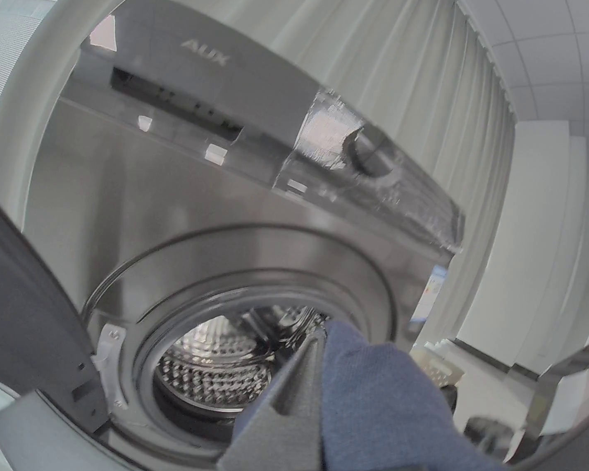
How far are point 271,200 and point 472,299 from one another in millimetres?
2600

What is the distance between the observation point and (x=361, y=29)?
2.148 feet

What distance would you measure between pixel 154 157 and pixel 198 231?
70 mm

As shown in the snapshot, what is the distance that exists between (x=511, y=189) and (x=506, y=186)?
0.074 meters

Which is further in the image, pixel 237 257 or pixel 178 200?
pixel 237 257

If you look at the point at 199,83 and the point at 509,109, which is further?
the point at 509,109

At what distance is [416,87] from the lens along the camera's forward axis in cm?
84.4

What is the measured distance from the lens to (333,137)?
0.637 feet

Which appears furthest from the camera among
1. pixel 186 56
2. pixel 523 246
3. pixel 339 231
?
pixel 523 246

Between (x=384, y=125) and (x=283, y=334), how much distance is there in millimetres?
916

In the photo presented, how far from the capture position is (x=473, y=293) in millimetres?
1772

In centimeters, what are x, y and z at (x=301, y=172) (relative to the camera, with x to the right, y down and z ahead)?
(0.6, -5.8, 19.2)

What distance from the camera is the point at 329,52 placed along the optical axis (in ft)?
2.106

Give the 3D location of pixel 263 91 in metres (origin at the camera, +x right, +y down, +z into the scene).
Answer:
(-0.029, -0.121, 0.161)

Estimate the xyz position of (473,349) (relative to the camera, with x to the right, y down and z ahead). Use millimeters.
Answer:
(1814, 1250, 1621)

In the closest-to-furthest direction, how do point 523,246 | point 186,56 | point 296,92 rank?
point 186,56
point 296,92
point 523,246

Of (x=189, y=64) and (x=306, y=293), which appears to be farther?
(x=306, y=293)

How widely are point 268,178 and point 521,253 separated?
267.5 cm

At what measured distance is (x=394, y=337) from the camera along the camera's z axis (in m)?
0.327

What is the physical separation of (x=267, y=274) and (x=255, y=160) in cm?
11.2

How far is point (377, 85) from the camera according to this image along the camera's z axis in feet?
2.482

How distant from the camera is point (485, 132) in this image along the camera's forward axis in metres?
1.257

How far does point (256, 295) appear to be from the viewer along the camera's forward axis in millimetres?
215
